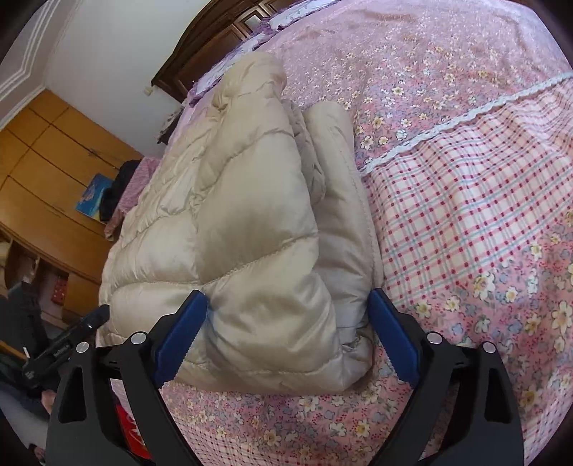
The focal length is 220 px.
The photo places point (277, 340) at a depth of 78 mm.
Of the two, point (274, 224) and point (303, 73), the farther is point (303, 73).
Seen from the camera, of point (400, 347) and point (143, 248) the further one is point (143, 248).
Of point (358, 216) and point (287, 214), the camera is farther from point (358, 216).
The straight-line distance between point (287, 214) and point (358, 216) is 43 mm.
